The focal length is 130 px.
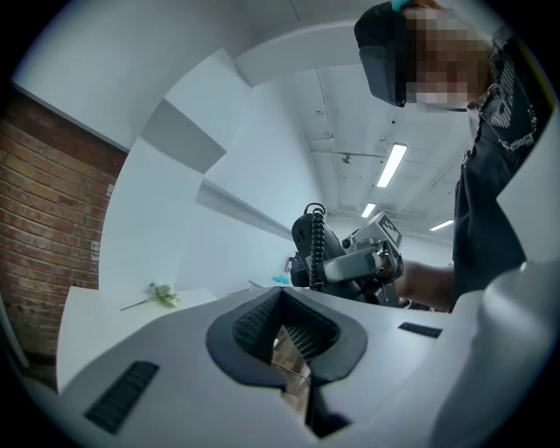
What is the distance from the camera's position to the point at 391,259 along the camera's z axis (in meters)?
0.158

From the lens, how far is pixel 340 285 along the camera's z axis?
0.154 meters

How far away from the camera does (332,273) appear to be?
0.450ft

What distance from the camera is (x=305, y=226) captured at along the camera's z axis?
204 millimetres

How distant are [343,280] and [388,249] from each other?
98 mm

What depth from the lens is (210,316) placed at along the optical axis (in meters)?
0.061

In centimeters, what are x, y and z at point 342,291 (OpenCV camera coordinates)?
(8.5, 9.0, 15.6)

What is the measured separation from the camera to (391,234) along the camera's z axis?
180 millimetres

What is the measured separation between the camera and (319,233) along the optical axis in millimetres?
160

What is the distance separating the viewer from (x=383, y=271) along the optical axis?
16.2 cm

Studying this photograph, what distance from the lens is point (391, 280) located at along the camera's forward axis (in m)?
0.159

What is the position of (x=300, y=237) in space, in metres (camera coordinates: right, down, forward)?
(0.034, 0.020, 0.210)

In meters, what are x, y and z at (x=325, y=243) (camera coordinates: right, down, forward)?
(0.070, 0.028, 0.191)
